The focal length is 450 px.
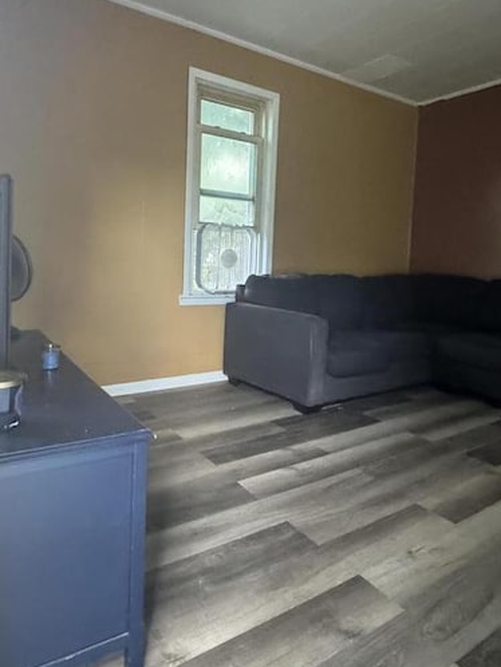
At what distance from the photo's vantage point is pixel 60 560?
41.6 inches

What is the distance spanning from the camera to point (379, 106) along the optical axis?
4.39m

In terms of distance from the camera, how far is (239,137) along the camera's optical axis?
359 centimetres

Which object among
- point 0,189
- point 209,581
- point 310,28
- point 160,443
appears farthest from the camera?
point 310,28

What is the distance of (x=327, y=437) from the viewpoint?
272cm

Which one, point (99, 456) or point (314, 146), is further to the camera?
point (314, 146)

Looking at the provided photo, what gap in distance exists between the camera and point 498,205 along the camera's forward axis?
414cm

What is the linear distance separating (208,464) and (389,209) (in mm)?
3488

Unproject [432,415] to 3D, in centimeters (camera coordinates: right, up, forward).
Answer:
(122, -53, 314)

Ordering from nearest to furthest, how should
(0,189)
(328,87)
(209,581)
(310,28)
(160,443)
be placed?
1. (0,189)
2. (209,581)
3. (160,443)
4. (310,28)
5. (328,87)

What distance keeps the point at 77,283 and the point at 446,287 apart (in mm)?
3329

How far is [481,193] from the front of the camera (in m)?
4.25

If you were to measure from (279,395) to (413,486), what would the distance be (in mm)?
1306

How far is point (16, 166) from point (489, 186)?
401 cm

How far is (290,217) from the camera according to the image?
3955 mm

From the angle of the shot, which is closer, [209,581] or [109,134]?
[209,581]

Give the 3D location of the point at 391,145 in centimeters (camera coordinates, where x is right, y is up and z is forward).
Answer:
(148, 199, 456)

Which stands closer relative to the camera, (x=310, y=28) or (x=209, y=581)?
(x=209, y=581)

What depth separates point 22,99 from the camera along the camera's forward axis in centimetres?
259

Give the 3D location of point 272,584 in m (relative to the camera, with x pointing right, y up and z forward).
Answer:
(0.07, -0.79, 1.55)

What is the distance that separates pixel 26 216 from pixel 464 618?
287 centimetres

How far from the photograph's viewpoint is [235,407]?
3.17 meters

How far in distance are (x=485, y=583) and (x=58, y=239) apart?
9.12ft
